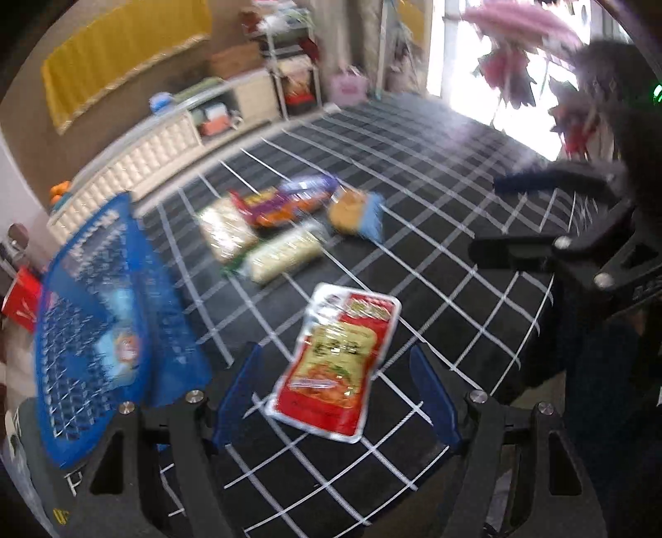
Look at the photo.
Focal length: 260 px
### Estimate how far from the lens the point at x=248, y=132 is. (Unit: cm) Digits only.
148.1

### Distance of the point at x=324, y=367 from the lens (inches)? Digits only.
8.0

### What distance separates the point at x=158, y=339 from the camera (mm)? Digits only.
121

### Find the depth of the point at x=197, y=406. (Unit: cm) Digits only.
6.4

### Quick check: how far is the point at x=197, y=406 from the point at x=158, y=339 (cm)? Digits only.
8.4

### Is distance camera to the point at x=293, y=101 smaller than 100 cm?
no

